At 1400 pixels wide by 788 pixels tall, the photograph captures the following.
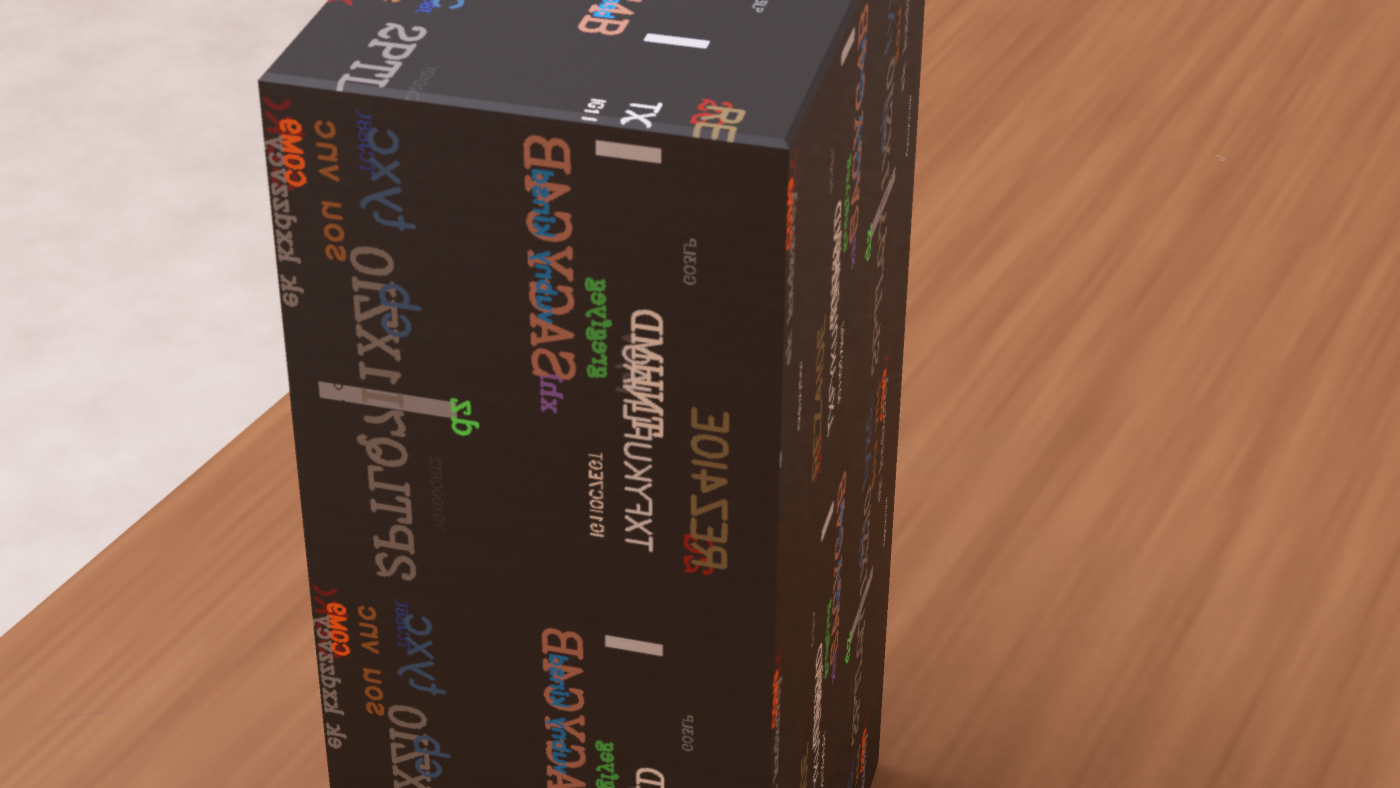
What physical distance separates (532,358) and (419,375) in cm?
1.6

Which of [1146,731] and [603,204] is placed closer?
[603,204]

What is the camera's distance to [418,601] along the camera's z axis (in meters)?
0.344

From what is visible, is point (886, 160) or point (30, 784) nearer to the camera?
point (886, 160)

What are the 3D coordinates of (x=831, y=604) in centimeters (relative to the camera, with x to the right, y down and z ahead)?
(2.0, 3.1, 37.8)

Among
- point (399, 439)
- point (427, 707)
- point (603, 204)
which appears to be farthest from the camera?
point (427, 707)

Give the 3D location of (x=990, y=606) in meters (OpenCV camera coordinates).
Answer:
(0.058, 0.042, 0.504)

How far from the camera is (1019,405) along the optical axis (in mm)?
563

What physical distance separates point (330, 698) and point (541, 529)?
0.159ft

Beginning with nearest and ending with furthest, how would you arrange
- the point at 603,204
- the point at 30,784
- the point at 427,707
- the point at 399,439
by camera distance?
1. the point at 603,204
2. the point at 399,439
3. the point at 427,707
4. the point at 30,784

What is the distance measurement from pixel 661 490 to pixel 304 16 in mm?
2042

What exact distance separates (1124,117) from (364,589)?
1.243 ft

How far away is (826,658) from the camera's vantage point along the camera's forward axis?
381 mm

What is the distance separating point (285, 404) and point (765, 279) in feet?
0.914

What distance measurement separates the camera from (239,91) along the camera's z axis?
2.181m

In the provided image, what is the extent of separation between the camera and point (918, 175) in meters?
0.648

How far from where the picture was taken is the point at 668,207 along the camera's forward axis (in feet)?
0.983

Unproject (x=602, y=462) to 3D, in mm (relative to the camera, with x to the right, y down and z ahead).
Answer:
(-12, 9, 323)

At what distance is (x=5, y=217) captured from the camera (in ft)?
6.571

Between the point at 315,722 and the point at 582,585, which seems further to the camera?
the point at 315,722

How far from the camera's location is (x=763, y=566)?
0.326 metres

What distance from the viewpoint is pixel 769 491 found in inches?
12.55
